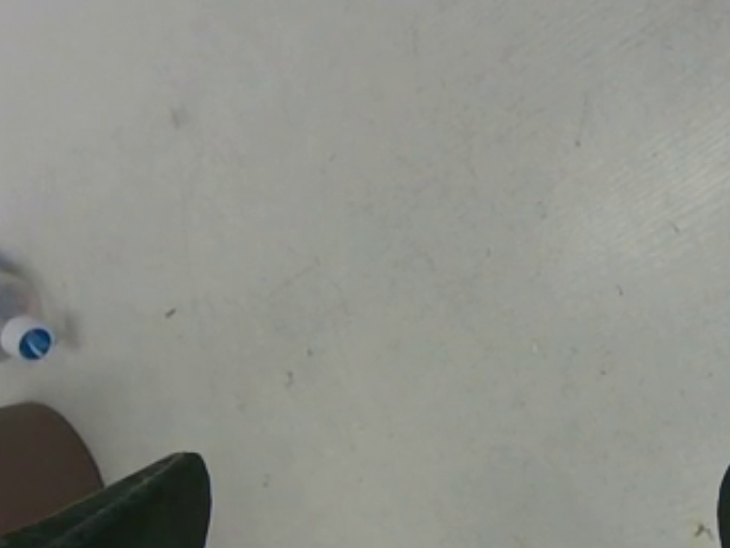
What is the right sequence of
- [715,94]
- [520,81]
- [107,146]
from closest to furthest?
[715,94] < [520,81] < [107,146]

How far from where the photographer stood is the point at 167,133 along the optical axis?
0.564m

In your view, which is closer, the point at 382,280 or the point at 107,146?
the point at 382,280

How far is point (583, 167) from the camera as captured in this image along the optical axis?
0.379 metres

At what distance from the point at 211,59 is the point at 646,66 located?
0.886 ft

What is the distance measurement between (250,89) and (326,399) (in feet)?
0.600

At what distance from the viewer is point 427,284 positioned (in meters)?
0.447

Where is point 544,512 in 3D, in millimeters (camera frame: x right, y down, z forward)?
(91, 121, 419)

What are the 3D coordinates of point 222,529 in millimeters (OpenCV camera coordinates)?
(-100, 180, 600)

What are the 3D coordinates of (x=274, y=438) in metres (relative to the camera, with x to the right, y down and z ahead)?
(-0.057, 0.105, 0.547)

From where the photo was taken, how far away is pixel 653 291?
0.364 meters

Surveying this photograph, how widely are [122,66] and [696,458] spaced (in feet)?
1.404

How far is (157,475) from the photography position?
0.432ft

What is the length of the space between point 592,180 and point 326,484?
0.257m

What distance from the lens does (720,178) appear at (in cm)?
33.8

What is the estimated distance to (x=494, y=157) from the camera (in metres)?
0.408

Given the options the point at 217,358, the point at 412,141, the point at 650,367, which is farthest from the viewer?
the point at 217,358

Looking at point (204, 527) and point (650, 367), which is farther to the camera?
point (650, 367)

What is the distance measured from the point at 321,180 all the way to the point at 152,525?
1.213ft

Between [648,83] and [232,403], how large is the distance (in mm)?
338

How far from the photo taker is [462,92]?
1.363 ft

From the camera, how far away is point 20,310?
67.7 centimetres

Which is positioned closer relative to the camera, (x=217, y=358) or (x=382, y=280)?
(x=382, y=280)
